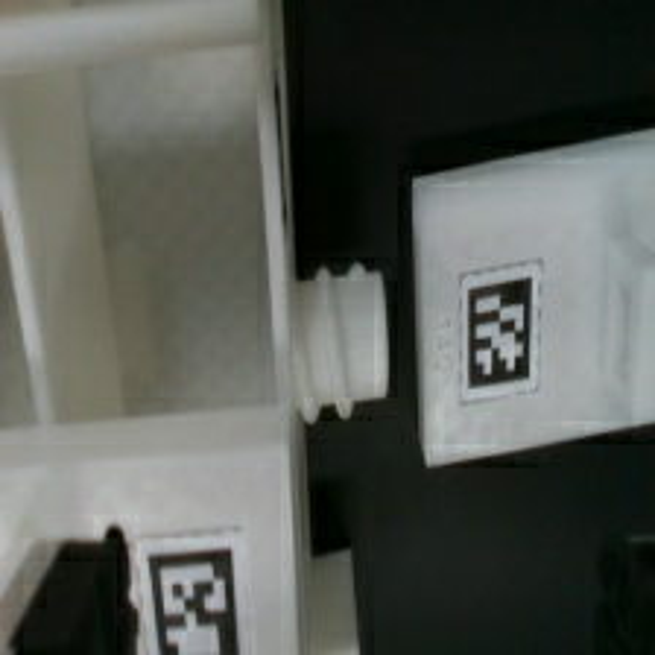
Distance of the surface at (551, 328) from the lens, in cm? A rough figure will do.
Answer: 15
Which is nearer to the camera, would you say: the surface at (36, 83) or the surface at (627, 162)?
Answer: surface at (36, 83)
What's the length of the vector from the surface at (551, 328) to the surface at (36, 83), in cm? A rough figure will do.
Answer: 16
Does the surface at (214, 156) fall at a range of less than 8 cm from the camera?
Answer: Nope
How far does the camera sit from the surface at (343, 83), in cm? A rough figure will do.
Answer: 15
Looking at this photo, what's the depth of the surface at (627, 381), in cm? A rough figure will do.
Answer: 14
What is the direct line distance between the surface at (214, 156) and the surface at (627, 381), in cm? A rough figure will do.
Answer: 13
